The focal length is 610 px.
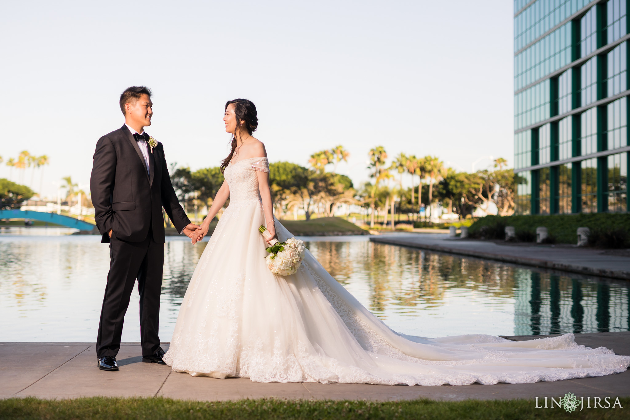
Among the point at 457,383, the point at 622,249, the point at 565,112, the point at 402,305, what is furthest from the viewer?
the point at 565,112

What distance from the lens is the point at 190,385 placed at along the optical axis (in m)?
4.32

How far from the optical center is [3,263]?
18.1m

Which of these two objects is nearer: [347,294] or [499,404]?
[499,404]

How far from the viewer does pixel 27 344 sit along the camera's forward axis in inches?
224

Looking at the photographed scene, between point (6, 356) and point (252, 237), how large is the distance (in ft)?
7.65

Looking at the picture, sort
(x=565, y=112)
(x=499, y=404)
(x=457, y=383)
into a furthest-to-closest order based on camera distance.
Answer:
(x=565, y=112), (x=457, y=383), (x=499, y=404)

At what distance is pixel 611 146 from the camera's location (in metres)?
36.2

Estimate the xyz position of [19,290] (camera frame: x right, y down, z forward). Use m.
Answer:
(-5.72, 1.55, 11.80)

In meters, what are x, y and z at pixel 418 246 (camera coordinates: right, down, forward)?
(5.10, 1.82, 30.09)

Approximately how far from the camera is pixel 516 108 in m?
48.9

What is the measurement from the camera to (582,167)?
130 ft

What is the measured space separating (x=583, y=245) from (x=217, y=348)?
2595 cm

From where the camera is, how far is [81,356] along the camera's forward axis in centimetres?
520

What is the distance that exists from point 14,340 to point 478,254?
61.4 feet

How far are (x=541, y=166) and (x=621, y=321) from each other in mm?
38669

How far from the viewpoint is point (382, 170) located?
79.4m

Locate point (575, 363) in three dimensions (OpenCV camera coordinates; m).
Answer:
(2.09, 1.23, 4.89)

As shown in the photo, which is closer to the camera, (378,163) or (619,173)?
(619,173)

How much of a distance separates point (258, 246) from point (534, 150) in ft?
146

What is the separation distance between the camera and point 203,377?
4574 millimetres

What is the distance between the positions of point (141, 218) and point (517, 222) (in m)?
38.7

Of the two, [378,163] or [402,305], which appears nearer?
[402,305]
